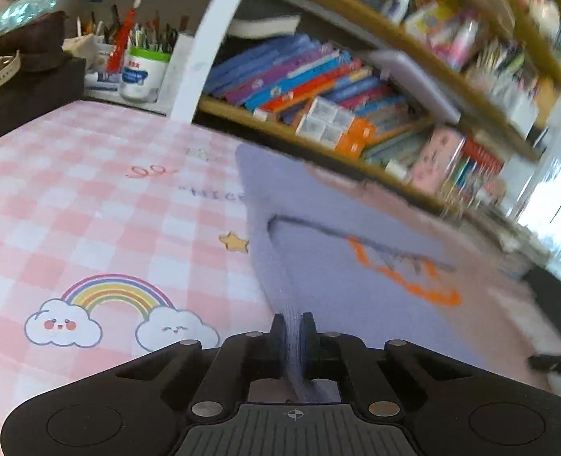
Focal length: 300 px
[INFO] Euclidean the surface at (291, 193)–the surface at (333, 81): 369 millimetres
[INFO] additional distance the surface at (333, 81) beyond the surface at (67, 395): 521 millimetres
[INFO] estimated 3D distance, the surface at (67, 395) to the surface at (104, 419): 15 millimetres
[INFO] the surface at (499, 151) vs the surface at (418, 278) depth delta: 424 millimetres
